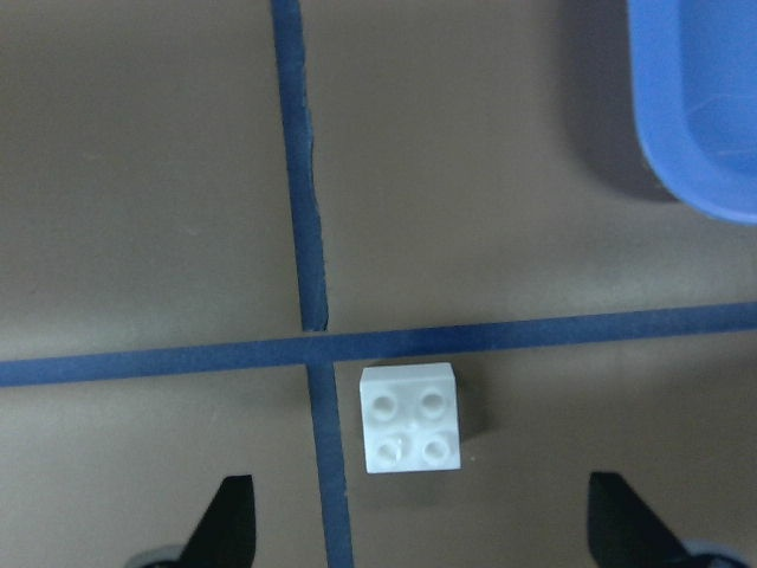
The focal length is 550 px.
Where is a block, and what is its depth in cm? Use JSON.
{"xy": [408, 401], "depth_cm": 18.3}
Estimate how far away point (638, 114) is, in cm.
15.7
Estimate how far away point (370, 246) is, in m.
0.197
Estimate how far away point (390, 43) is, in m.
0.190
